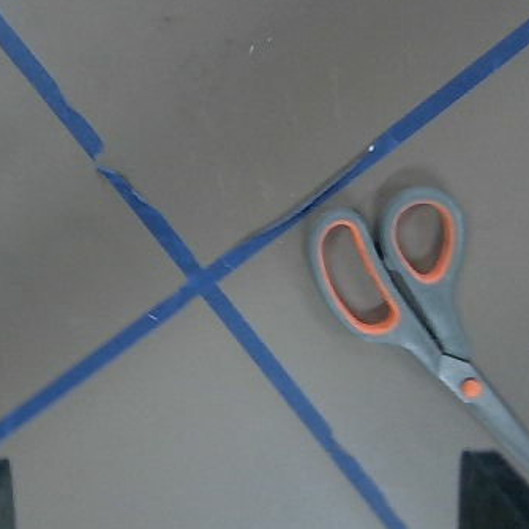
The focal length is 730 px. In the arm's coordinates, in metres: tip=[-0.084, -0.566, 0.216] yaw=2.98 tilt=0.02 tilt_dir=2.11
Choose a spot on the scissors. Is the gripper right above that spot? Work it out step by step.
Scissors: at (417, 321)
Going straight down, the gripper lands at: (198, 270)
Offset right in the picture: about 0.110 m
Offset up in the picture: about -0.028 m
Picture right, in the arm's axes = (cos(yaw), sin(yaw)) = (cos(2.98), sin(2.98)) = (-0.987, 0.161)
Picture up, in the arm's axes = (-sin(yaw), cos(yaw)) = (-0.161, -0.987)
Move = offset right * picture right + offset up * picture up = 0.110 * (-0.987, 0.161) + (-0.028) * (-0.161, -0.987) = (-0.104, 0.045) m
Target = tip + move = (-0.084, -0.566) + (-0.104, 0.045) = (-0.188, -0.521) m
Length of the move = sqrt((-0.104)^2 + 0.045^2) = 0.113 m
Lined up (within 0.02 m)? 0.113 >= 0.02, so no
